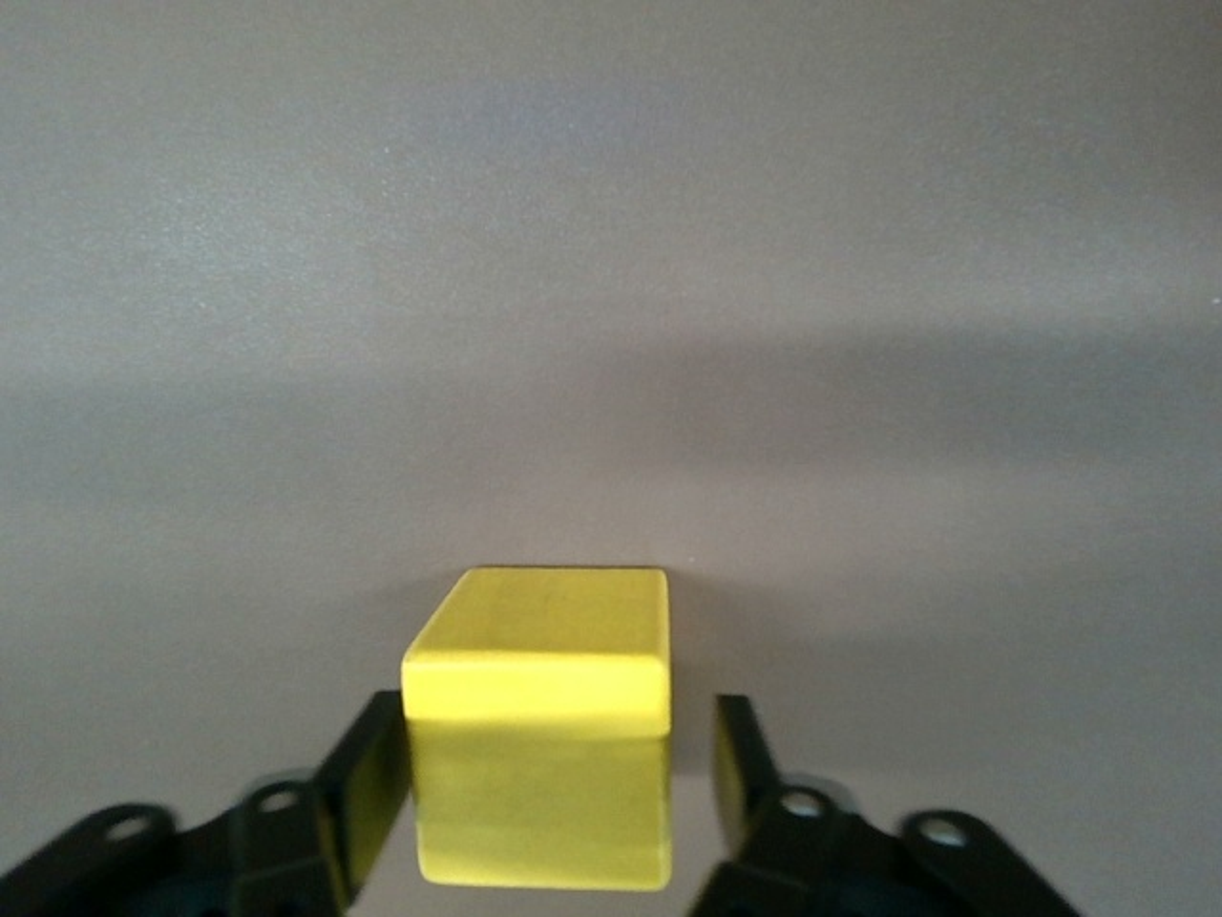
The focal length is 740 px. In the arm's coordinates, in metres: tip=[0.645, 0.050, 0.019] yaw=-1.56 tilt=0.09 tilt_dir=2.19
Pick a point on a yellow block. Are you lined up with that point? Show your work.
Yellow block: pixel (537, 673)
Where the gripper would land: (567, 730)
Error right in the picture ≈ -0.001 m
Error up in the picture ≈ 0.027 m
Picture right, in the arm's axes = (cos(yaw), sin(yaw)) = (cos(-1.56), sin(-1.56)) = (0.011, -1.000)
Picture up, in the arm's axes = (-sin(yaw), cos(yaw)) = (1.000, 0.011)
Move = error right × picture right + error up × picture up = -0.001 × (0.011, -1.000) + 0.027 × (1.000, 0.011) = (0.027, 0.001) m
Target = tip + move = (0.645, 0.050) + (0.027, 0.001) = (0.672, 0.051) m
Distance to move = √(0.027² + 0.001²) = 0.027 m
Lined up (within 0.02 m)? 0.027 ≥ 0.02, so no
